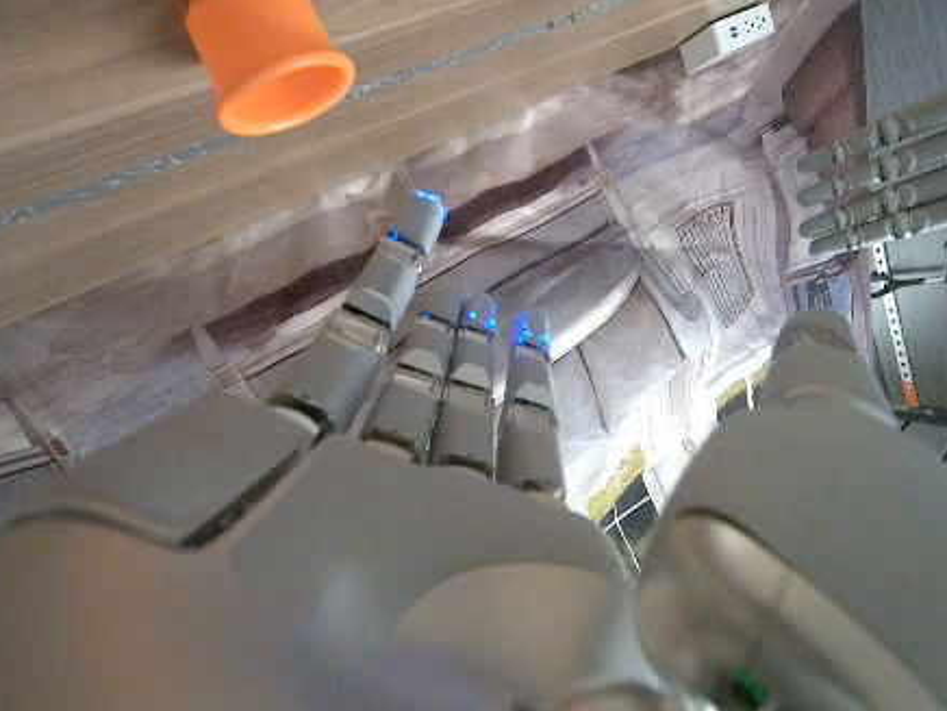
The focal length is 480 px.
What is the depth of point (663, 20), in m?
0.603
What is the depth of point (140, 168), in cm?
29.6
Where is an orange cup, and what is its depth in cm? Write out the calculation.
Location: (253, 14)
Endpoints: (204, 65), (321, 25)
Apparent span = √((321 − 204)² + (65 − 25)²) = 124 px
Actual span ≈ 4.7 cm
Depth = focal length × actual span ÷ apparent span = 480 × 4.7 ÷ 124 = 18.2 cm
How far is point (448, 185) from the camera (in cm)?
65.2
